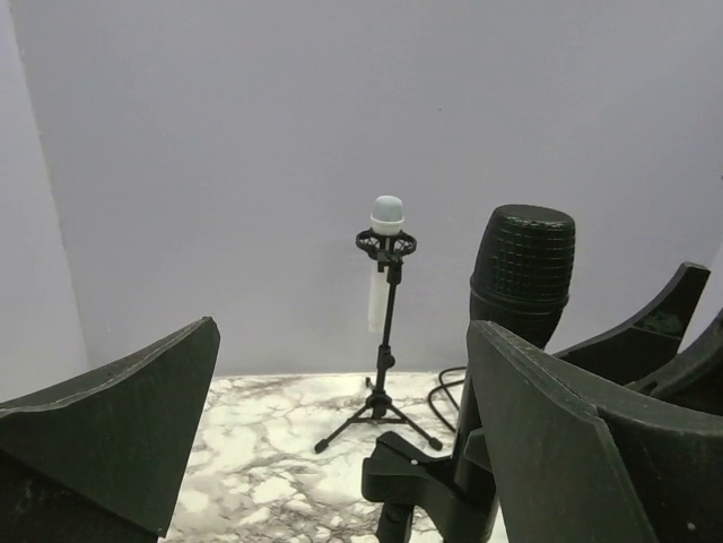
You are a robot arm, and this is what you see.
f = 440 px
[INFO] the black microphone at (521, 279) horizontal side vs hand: right
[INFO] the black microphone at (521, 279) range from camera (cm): 19
